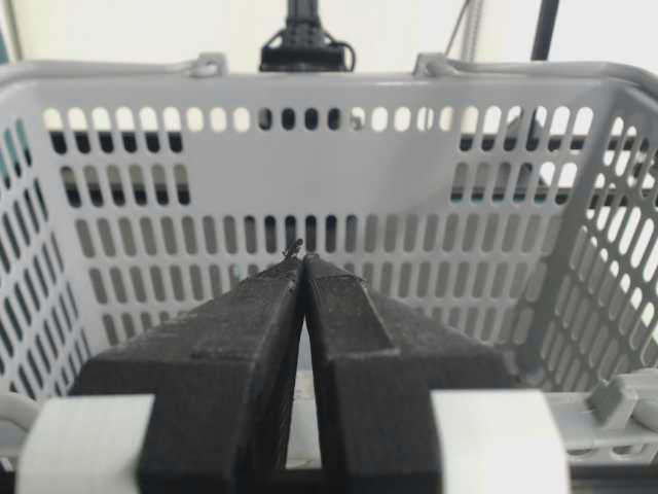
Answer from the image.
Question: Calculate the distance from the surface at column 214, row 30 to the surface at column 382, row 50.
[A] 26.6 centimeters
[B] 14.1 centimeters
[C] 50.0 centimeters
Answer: A

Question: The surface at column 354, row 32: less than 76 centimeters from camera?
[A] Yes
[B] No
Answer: B

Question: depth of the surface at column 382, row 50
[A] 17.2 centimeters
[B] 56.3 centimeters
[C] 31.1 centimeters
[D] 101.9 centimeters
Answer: D

